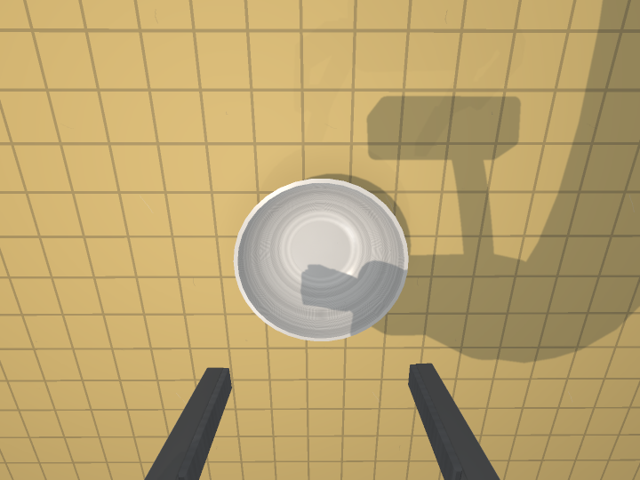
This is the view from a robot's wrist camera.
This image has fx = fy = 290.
Checking: how far is the bowl located at (x=321, y=260) from my camera right now?
A. 43.5 centimetres B. 25.4 centimetres

B

how far the bowl located at (x=321, y=260) from pixel (x=100, y=199)
A. 31.6 centimetres B. 51.6 centimetres C. 19.3 centimetres

C

Need the closer of pixel (x=48, y=260) and pixel (x=479, y=436) to the camera.
A. pixel (x=48, y=260) B. pixel (x=479, y=436)

A

Estimate the camera's range to pixel (x=111, y=182).
A. 48.0 centimetres B. 68.2 centimetres C. 23.8 centimetres D. 33.8 centimetres

C

Need the closer of pixel (x=372, y=30) and pixel (x=100, y=199) to the camera.
A. pixel (x=100, y=199) B. pixel (x=372, y=30)

B

Guess how far pixel (x=196, y=54) is from the lens.
A. 14.2 centimetres B. 21.1 centimetres

B

